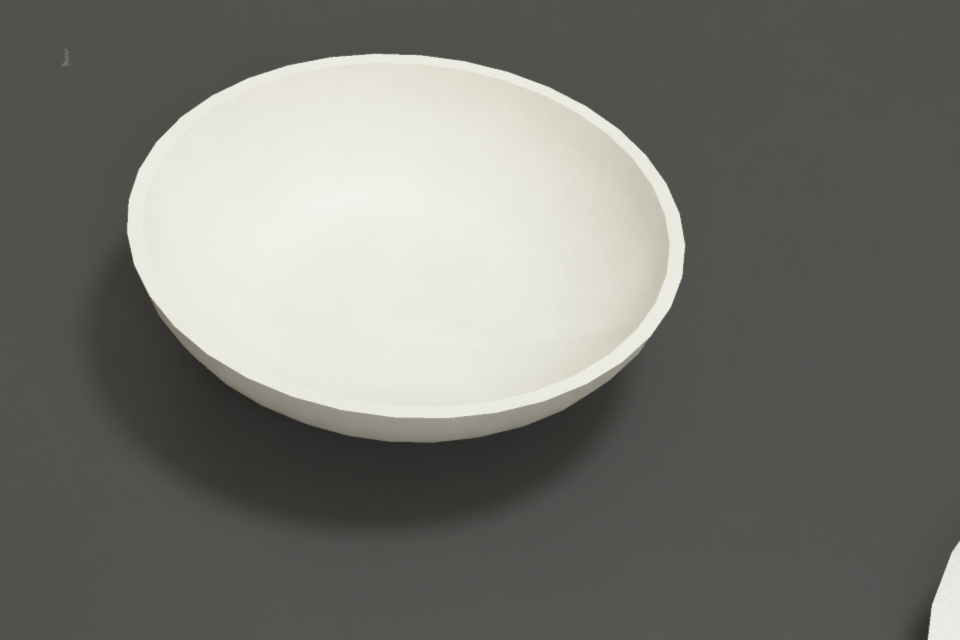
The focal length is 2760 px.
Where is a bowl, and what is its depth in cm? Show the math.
Position in the image: (405, 245)
Edge pixels: (129, 239), (683, 257)
Size in pixels = √((683 − 129)² + (257 − 239)²) = 554 px
True size ≈ 10.8 cm
Distance from the camera = focal length × true size / size in pixels = 2760 × 10.8 / 554 = 53.8 cm
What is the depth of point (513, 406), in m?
0.507
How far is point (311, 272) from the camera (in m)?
0.565
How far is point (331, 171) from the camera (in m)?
0.581
